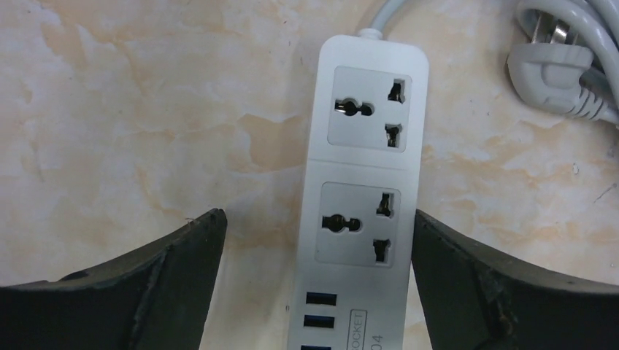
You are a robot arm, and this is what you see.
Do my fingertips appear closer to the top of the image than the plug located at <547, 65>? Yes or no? No
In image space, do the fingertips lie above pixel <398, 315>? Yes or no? Yes
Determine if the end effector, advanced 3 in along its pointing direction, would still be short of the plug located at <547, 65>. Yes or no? No
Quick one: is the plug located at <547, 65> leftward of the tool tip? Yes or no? No
